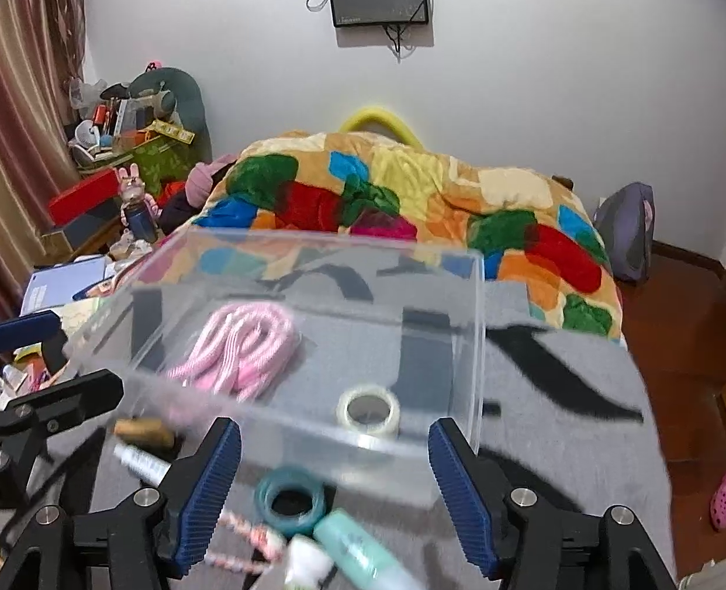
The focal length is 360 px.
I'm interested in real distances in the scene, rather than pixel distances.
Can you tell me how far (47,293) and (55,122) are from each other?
1.295m

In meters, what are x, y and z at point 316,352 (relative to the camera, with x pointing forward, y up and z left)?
(0.274, -0.044, 0.036)

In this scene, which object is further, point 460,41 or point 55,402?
point 460,41

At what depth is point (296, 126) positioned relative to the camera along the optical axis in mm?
1601

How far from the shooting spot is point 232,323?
0.863 feet

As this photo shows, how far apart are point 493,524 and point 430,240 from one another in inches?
27.20

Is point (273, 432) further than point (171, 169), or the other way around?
point (171, 169)

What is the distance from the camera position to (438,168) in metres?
0.794

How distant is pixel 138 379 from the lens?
0.546 feet

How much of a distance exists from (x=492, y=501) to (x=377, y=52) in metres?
1.678

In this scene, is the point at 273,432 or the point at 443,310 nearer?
the point at 273,432

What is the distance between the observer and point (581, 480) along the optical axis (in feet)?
0.572

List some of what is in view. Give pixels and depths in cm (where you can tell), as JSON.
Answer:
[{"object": "clear plastic bin", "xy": [476, 322]}, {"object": "grey blanket", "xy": [573, 445], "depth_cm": 19.5}, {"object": "white tape roll", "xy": [369, 409], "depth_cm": 21.0}, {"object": "bagged pink rope", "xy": [239, 351]}, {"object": "brown block", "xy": [142, 430], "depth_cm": 19.2}, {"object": "white bottle", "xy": [286, 585], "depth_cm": 12.0}]

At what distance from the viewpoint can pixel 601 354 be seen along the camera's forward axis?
26.2cm

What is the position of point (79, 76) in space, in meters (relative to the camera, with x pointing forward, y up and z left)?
(1.256, 1.299, 1.502)

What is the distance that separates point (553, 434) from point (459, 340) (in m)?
0.106

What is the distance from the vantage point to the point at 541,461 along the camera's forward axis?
0.191m

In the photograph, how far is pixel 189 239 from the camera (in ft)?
0.972
